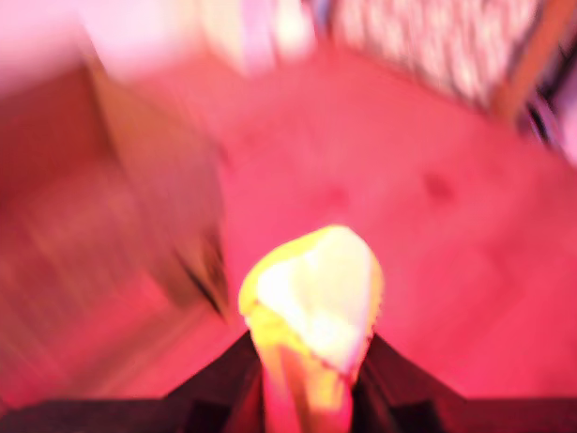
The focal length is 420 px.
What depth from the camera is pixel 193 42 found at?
59.4cm

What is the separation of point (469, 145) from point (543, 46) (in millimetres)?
144

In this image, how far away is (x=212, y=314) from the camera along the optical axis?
1.053 ft

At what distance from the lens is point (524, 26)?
0.486 metres

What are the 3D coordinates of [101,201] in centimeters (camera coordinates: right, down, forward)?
(-7.6, -0.6, 17.4)

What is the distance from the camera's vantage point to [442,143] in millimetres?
482

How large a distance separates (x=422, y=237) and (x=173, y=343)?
234 millimetres

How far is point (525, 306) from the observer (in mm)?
345

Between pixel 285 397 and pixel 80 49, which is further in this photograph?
pixel 80 49

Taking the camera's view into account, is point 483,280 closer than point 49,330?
No

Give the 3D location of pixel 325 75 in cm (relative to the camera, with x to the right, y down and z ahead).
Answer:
(4.8, -18.6, 56.3)

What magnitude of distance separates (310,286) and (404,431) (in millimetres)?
35

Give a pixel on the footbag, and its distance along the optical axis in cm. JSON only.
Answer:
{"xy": [317, 294], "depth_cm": 9.0}

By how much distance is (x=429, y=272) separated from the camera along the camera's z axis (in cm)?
36.2

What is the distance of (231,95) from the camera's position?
1.699ft

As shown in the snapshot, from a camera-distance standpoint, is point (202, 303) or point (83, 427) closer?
point (83, 427)

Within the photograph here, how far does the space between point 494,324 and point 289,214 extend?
19.4 centimetres

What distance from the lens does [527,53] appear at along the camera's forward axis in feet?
1.648
